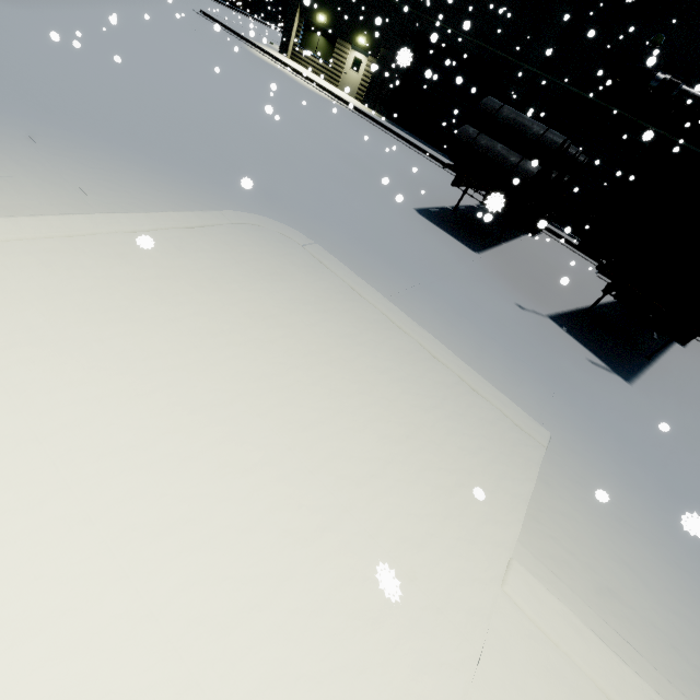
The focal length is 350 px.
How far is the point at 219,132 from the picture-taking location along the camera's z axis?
841cm

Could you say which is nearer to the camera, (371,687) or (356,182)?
(371,687)

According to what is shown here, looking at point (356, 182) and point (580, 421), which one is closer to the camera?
point (580, 421)

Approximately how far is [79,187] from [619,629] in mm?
8126

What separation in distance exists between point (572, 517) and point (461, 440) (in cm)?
162

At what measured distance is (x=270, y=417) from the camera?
296 cm

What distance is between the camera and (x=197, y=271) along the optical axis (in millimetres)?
3939

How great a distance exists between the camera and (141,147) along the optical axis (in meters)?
6.25

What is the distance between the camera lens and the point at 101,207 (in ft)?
14.9

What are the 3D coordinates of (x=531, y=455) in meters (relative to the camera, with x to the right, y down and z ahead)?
(2.05, 1.19, 3.96)

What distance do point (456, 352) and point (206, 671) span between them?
4.67 m

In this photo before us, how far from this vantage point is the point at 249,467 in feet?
8.50

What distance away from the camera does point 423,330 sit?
16.2ft

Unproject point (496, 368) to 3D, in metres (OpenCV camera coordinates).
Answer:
(2.34, 0.29, 5.61)

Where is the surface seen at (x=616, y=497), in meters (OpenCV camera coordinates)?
(3.41, 1.88, 4.48)

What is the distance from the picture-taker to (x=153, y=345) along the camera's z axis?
118 inches

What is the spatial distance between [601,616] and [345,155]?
12.7 m

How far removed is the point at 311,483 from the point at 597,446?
468 centimetres

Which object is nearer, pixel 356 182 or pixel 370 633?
pixel 370 633

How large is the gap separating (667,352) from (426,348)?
33.0ft

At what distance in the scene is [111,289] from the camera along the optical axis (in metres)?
3.27

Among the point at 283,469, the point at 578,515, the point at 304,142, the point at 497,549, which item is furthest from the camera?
the point at 304,142

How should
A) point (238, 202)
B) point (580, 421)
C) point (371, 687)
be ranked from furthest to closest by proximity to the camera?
1. point (238, 202)
2. point (580, 421)
3. point (371, 687)
